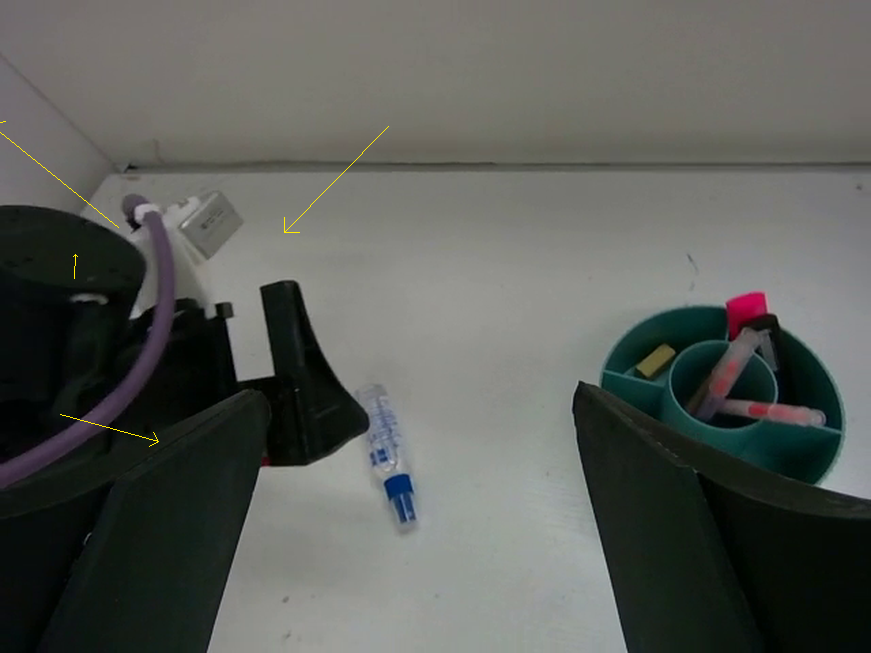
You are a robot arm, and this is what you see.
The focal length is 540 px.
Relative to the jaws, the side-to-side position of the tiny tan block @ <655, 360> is 17.5 cm right.
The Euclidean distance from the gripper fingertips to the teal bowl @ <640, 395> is 27.2 cm.
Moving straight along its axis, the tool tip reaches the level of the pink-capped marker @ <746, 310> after 15.7 cm.
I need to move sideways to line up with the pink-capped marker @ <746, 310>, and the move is 21.2 cm right.
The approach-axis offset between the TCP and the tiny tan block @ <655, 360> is 16.8 cm.
